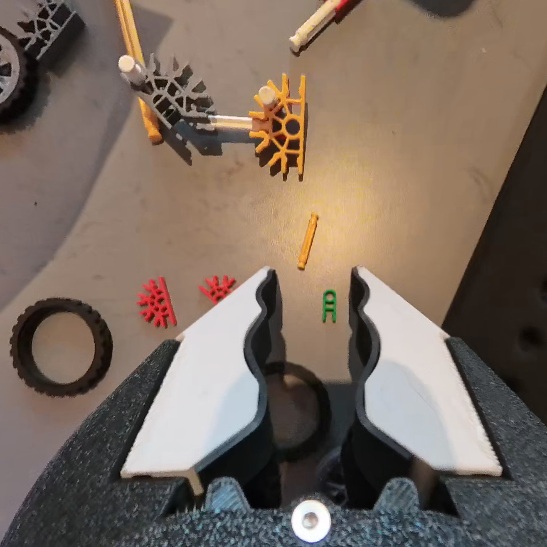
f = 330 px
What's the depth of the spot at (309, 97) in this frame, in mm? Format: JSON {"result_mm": 167}
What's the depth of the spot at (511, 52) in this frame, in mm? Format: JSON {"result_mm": 153}
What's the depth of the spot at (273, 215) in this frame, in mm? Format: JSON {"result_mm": 163}
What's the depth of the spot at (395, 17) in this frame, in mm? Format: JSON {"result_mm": 165}
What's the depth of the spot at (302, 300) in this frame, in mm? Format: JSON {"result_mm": 156}
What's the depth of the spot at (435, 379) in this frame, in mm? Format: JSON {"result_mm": 74}
